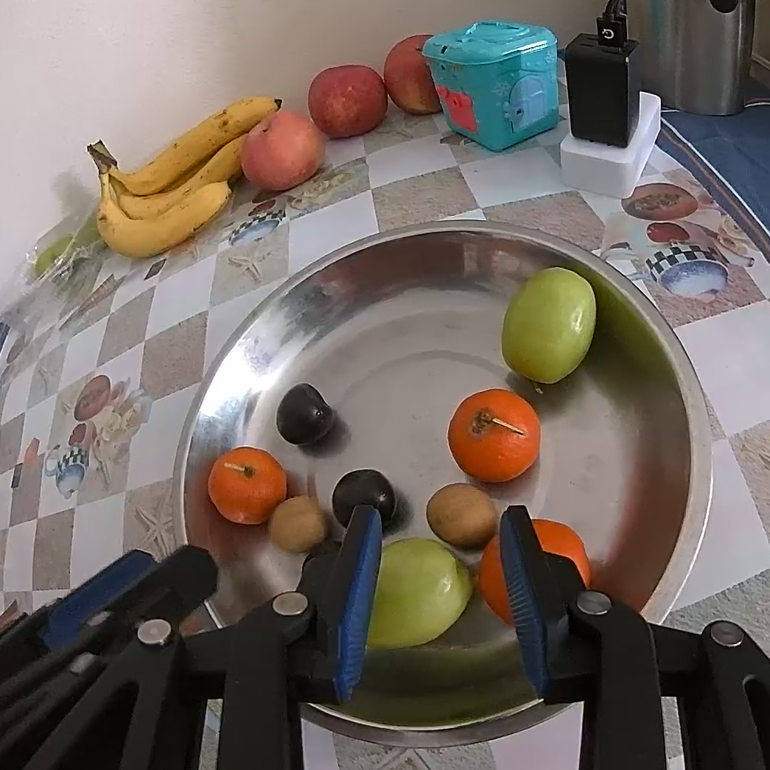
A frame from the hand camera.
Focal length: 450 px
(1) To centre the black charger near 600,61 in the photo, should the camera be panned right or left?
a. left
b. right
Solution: b
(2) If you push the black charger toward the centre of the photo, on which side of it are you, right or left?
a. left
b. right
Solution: b
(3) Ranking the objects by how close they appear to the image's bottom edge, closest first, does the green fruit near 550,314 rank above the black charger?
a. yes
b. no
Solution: a
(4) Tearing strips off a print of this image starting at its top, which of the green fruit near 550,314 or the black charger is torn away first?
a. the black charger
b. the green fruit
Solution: a
